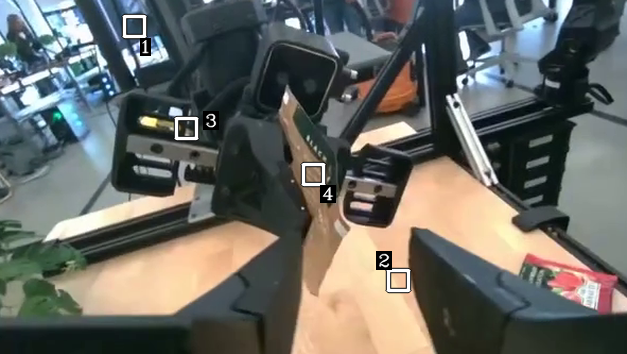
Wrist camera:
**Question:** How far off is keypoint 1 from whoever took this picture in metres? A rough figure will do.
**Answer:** 0.90 metres

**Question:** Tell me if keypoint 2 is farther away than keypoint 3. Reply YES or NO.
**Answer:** YES

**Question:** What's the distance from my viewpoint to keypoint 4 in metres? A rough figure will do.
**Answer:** 0.13 metres

